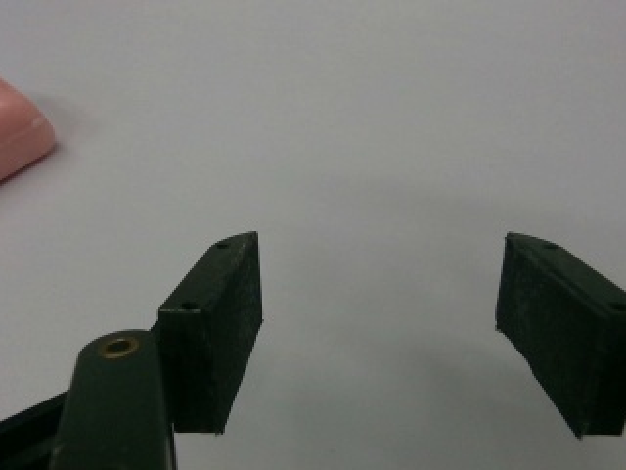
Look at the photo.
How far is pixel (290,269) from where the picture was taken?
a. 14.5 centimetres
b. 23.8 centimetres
a.

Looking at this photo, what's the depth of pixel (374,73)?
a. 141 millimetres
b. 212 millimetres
b.

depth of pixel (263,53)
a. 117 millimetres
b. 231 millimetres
b.

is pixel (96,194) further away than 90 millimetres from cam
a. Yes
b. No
a.

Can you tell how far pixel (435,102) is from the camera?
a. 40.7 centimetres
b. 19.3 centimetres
b.

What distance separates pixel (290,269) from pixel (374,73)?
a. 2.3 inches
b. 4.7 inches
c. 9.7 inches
b.

